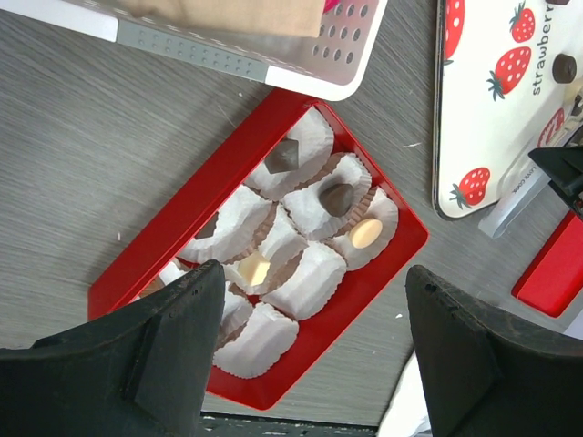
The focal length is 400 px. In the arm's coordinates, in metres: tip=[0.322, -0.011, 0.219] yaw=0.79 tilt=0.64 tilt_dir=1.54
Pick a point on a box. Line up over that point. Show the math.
Box: at (233, 161)
Spot straight below the gripper: (194, 145)
Offset right in the image ~ 0.019 m
Offset up in the image ~ -0.006 m
Image right, in the arm's axes = (cos(yaw), sin(yaw)) = (cos(0.79), sin(0.79)) = (0.704, 0.710)
Image up, in the arm's axes = (-sin(yaw), cos(yaw)) = (-0.710, 0.704)
Move = offset right * image right + offset up * image up = 0.019 * (0.704, 0.710) + (-0.006) * (-0.710, 0.704) = (0.018, 0.009) m
New position = tip + move = (0.322, -0.011) + (0.018, 0.009) = (0.340, -0.002) m
Length of the move = sqrt(0.018**2 + 0.009**2) = 0.02012 m
Lined up to begin with (within 0.02 m)? 0.02012 >= 0.02, so no
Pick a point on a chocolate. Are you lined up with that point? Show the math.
Chocolate: at (335, 199)
Spot straight below the gripper: (194, 145)
Offset right in the image ~ 0.118 m
Offset up in the image ~ -0.064 m
Image right, in the arm's axes = (cos(yaw), sin(yaw)) = (cos(0.79), sin(0.79)) = (0.704, 0.710)
Image up, in the arm's axes = (-sin(yaw), cos(yaw)) = (-0.710, 0.704)
Move = offset right * image right + offset up * image up = 0.118 * (0.704, 0.710) + (-0.064) * (-0.710, 0.704) = (0.129, 0.039) m
New position = tip + move = (0.322, -0.011) + (0.129, 0.039) = (0.451, 0.028) m
Length of the move = sqrt(0.129**2 + 0.039**2) = 0.135 m
Lined up (within 0.02 m)? 0.135 >= 0.02, so no
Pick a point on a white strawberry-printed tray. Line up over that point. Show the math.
White strawberry-printed tray: at (501, 102)
Spot straight below the gripper: (194, 145)
Offset right in the image ~ 0.338 m
Offset up in the image ~ 0.007 m
Image right, in the arm's axes = (cos(yaw), sin(yaw)) = (cos(0.79), sin(0.79)) = (0.704, 0.710)
Image up, in the arm's axes = (-sin(yaw), cos(yaw)) = (-0.710, 0.704)
Move = offset right * image right + offset up * image up = 0.338 * (0.704, 0.710) + 0.007 * (-0.710, 0.704) = (0.233, 0.245) m
New position = tip + move = (0.322, -0.011) + (0.233, 0.245) = (0.555, 0.234) m
Length of the move = sqrt(0.233**2 + 0.245**2) = 0.338 m
Lined up to begin with (within 0.02 m)? 0.338 >= 0.02, so no
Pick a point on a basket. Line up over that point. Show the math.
Basket: at (254, 63)
Spot straight below the gripper: (194, 145)
Offset right in the image ~ 0.024 m
Offset up in the image ~ 0.064 m
Image right, in the arm's axes = (cos(yaw), sin(yaw)) = (cos(0.79), sin(0.79)) = (0.704, 0.710)
Image up, in the arm's axes = (-sin(yaw), cos(yaw)) = (-0.710, 0.704)
Move = offset right * image right + offset up * image up = 0.024 * (0.704, 0.710) + 0.064 * (-0.710, 0.704) = (-0.029, 0.062) m
New position = tip + move = (0.322, -0.011) + (-0.029, 0.062) = (0.293, 0.051) m
Length of the move = sqrt((-0.029)**2 + 0.062**2) = 0.068 m
Lined up to begin with (within 0.02 m)? 0.068 >= 0.02, so no
